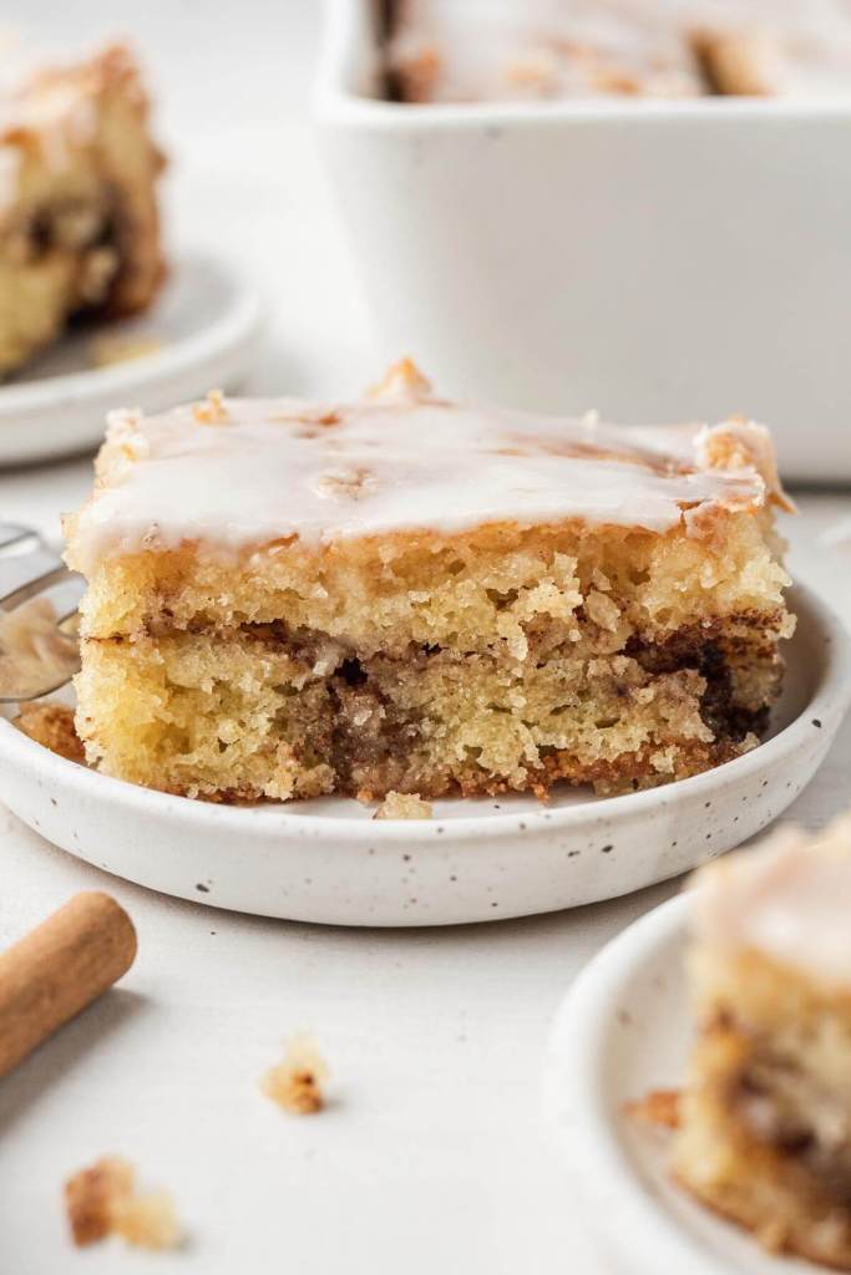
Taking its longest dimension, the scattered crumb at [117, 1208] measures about 1.3 centimetres.
